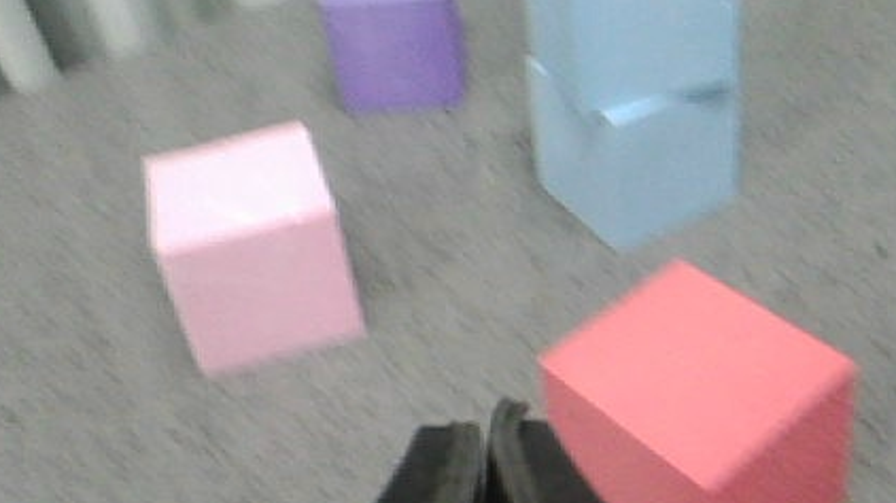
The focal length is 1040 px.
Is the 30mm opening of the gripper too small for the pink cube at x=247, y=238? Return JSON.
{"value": true}
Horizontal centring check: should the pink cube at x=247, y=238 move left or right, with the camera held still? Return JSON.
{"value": "right"}
